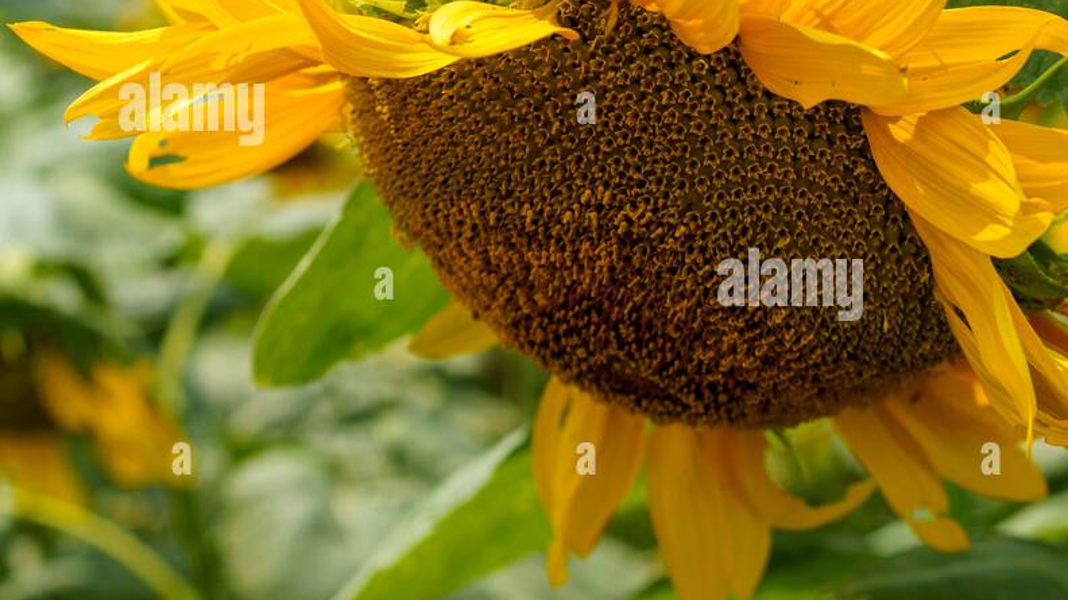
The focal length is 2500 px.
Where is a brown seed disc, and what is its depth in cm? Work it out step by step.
Pixel: (651, 221)
Edge pixels: (347, 89), (952, 348)
Apparent size = √((952 − 347)² + (348 − 89)²) = 658 px
Real size ≈ 15.0 cm
Distance = focal length × real size ÷ apparent size = 2500 × 15.0 ÷ 658 = 57.0 cm
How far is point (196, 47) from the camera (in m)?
0.567
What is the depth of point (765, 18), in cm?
55.0
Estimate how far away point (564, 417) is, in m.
0.670
